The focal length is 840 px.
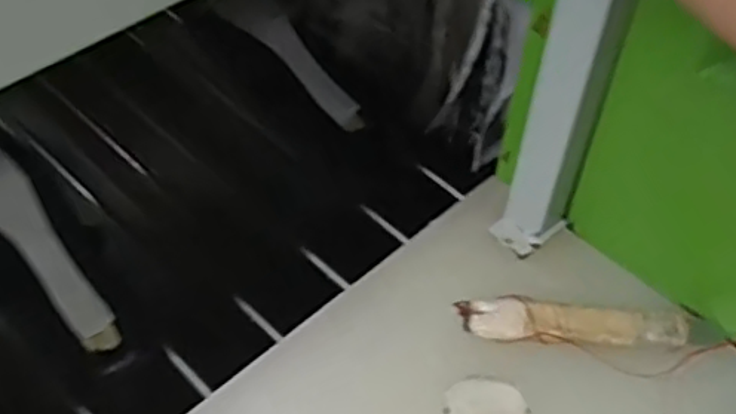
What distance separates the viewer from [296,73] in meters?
0.699

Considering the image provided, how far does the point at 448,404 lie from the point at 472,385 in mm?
20

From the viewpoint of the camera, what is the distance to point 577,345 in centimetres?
52.4

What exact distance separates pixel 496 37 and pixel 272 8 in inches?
8.70

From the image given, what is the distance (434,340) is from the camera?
0.522 metres

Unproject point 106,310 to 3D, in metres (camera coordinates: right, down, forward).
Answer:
(-0.173, 0.069, 0.562)

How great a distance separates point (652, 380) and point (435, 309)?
0.460 ft

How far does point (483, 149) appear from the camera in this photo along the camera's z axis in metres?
0.622

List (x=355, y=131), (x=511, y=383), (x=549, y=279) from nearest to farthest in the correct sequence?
(x=511, y=383) < (x=549, y=279) < (x=355, y=131)

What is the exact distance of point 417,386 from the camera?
0.502 metres

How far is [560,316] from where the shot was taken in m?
0.530

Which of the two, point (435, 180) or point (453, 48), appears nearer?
point (453, 48)

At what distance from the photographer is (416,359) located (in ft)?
1.677

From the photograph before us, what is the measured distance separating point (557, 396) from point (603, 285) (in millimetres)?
92

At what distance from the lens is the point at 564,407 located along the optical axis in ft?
1.639

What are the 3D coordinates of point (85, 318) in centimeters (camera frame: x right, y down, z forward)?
(-18.6, 7.3, 55.8)

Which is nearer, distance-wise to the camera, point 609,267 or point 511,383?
point 511,383

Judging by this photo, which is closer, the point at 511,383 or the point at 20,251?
the point at 511,383

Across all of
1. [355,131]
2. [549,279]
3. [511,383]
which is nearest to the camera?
[511,383]

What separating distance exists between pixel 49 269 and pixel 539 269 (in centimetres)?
33.0

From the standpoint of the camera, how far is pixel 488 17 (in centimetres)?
57.7

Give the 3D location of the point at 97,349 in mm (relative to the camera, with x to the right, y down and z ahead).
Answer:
(-176, 93, 552)

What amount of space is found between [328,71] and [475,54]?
15.3 cm
